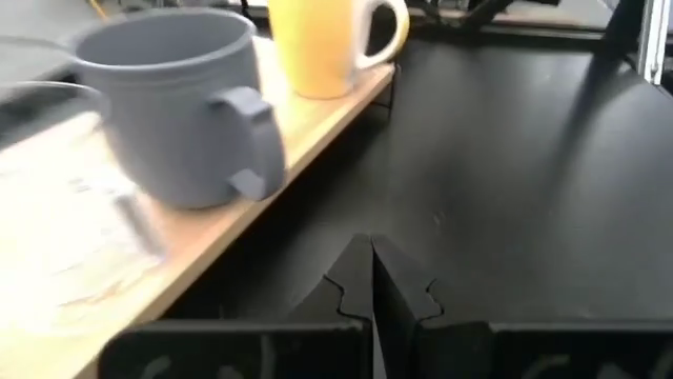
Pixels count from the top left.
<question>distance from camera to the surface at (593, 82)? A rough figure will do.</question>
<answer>It's roughly 47 centimeters from the lens.</answer>
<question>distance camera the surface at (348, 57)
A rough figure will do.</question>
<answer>30 centimeters or so.</answer>
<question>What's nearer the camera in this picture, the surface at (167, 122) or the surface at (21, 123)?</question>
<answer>The closer one is the surface at (167, 122).</answer>
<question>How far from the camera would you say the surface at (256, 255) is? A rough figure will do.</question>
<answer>Around 22 centimeters.</answer>
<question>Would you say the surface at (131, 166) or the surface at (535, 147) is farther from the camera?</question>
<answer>That's the surface at (535, 147).</answer>
